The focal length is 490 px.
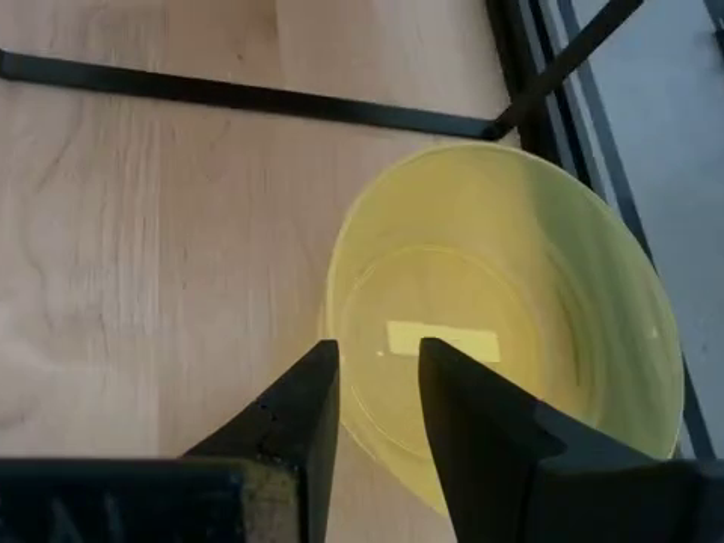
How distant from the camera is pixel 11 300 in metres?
0.139

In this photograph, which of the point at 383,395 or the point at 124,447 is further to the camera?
the point at 383,395

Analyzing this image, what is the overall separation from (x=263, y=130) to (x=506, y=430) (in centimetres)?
15.4

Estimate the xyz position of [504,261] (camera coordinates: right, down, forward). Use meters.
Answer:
(0.053, -0.004, 0.187)

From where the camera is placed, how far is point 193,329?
15.6 centimetres

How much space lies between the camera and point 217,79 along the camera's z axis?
0.188 meters

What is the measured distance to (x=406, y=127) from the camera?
21.3 cm

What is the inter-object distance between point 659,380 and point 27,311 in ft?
0.630

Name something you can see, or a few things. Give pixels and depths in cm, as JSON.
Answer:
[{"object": "yellow bowl", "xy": [507, 315], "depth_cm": 18.6}]

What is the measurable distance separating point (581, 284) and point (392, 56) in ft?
0.421

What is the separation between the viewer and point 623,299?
16.6cm

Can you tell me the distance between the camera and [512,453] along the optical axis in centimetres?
6.4

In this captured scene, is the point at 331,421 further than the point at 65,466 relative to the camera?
Yes

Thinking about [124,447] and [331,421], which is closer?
[331,421]

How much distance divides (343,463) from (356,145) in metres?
0.122

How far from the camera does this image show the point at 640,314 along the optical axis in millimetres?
162

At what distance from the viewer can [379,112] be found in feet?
0.691

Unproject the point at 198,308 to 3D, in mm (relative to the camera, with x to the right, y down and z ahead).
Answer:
(-54, 12, 158)
